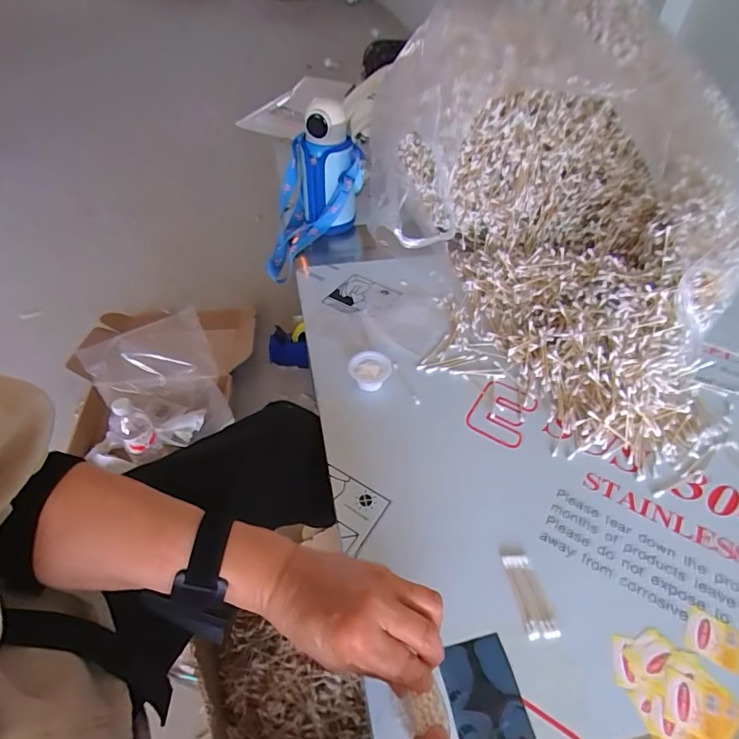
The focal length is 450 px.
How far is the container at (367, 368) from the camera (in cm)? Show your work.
Opposite edges: (347, 368), (392, 368)
Physical span ≈ 5.9 cm
Apparent span = 392 - 347 = 45 px
Depth = focal length * physical span / apparent span = 450 * 5.9 / 45 = 59.0 cm
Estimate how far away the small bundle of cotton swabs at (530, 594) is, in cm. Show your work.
Opposite edges: (511, 548), (545, 639)
Physical span ≈ 9.2 cm
Apparent span = sqrt((545 - 511)^2 + (639 - 548)^2) = 97 px
Depth = focal length * physical span / apparent span = 450 * 9.2 / 97 = 42.7 cm
